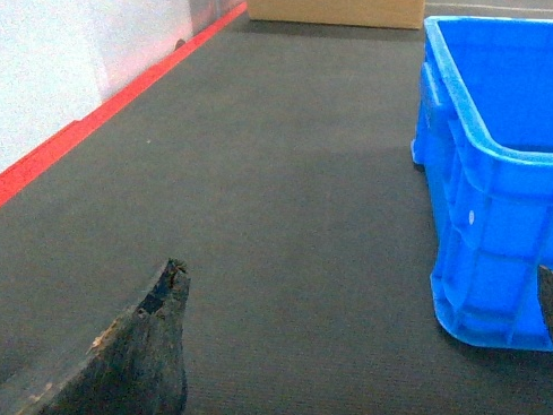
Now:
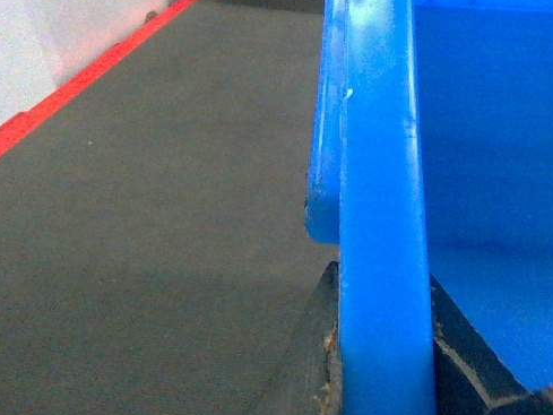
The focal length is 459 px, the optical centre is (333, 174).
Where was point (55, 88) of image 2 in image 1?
[104, 101]
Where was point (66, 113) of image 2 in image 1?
[117, 121]
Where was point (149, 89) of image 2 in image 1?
[191, 101]
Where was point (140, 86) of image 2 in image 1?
[182, 98]
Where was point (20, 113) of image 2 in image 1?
[75, 121]
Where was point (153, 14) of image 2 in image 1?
[181, 42]
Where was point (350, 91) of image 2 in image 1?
moved
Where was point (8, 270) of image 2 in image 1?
[93, 241]
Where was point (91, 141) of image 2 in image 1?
[146, 141]
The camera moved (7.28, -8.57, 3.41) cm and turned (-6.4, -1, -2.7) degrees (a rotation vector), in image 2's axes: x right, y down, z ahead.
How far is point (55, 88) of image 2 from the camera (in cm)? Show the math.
Same point in image 1: (104, 101)
Lens distortion: small
Corrected for the turn = (104, 101) rotated by (6.4, 1, 2.7) degrees = (113, 37)
Shift in x = 113 − 55 = 58 px
Pixels from centre = 113 − 333 = -220 px
Depth = (focal length × move right − pixels from centre × move ahead) / shift = (459 × 7.28 − (-220) × 3.41) / 58 = (3341.52 − (-750.2)) / 58 = 4091.72 / 58 = 70.5 cm
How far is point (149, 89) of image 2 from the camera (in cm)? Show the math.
Same point in image 1: (191, 101)
Lens distortion: small
Corrected for the turn = (191, 101) rotated by (6.4, 1, 2.7) degrees = (201, 41)
Shift in x = 201 − 149 = 52 px
Pixels from centre = 201 − 333 = -132 px
Depth = (focal length × move right − pixels from centre × move ahead) / shift = (459 × 7.28 − (-132) × 3.41) / 52 = (3341.52 − (-450.12)) / 52 = 3791.64 / 52 = 72.9 cm
